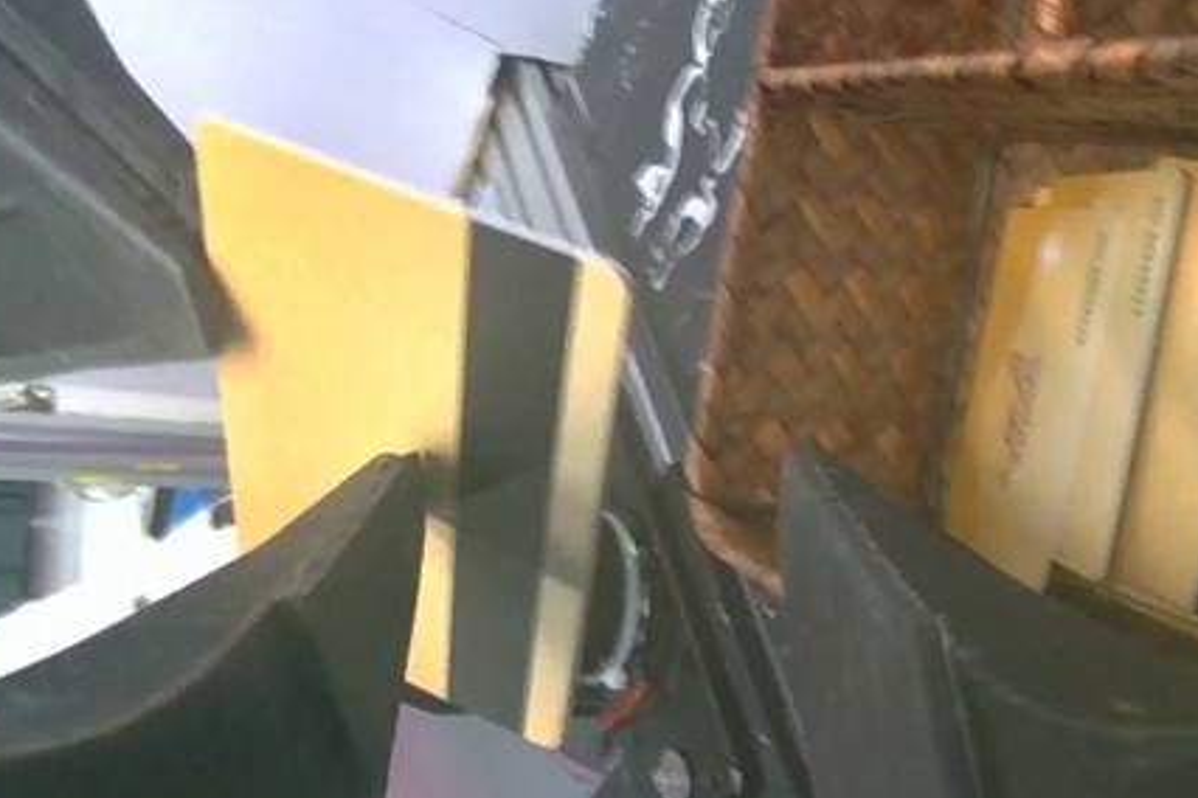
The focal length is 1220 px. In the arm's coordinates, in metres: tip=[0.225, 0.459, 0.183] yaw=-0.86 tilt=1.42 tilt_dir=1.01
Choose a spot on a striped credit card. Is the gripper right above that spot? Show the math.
Striped credit card: at (434, 324)
Where the gripper would land: (550, 460)
Error right in the picture: about 0.010 m, ignoring height (the point only appears left of the landing spot because of the viewpoint)
Error up in the picture: about 0.011 m
Picture right, in the arm's axes = (cos(yaw), sin(yaw)) = (cos(-0.86), sin(-0.86)) = (0.652, -0.758)
Picture up, in the arm's axes = (-sin(yaw), cos(yaw)) = (0.758, 0.652)
Move = error right * picture right + error up * picture up = 0.010 * (0.652, -0.758) + 0.011 * (0.758, 0.652) = (0.015, 0.000) m
Goal = tip + move = (0.225, 0.459) + (0.015, 0.000) = (0.240, 0.459) m
Length of the move = sqrt(0.015^2 + 0.000^2) = 0.015 m
Lined up (within 0.02 m)? 0.015 < 0.02, so yes
